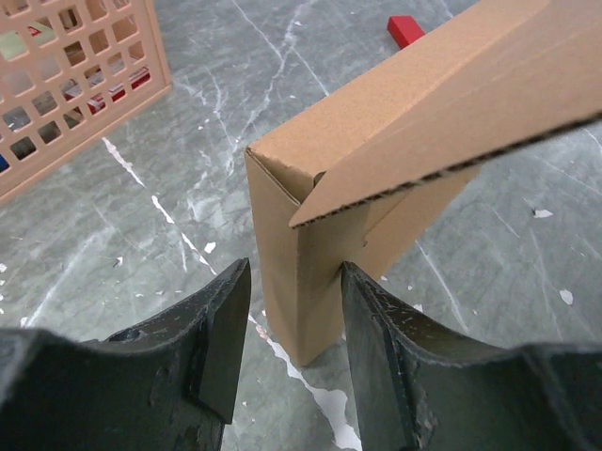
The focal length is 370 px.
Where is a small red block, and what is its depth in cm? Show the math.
Pixel: (404, 28)
Endpoints: (392, 35), (415, 20)
Size in pixels = √((415 − 392)² + (35 − 20)²) = 27 px
True size ≈ 3.2 cm
Distance from the camera = focal length × true size / size in pixels = 370 × 3.2 / 27 = 43.9 cm
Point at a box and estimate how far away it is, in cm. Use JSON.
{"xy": [85, 65], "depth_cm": 25.9}
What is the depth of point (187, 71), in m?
0.360
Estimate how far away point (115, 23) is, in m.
0.267
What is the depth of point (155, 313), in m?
0.220
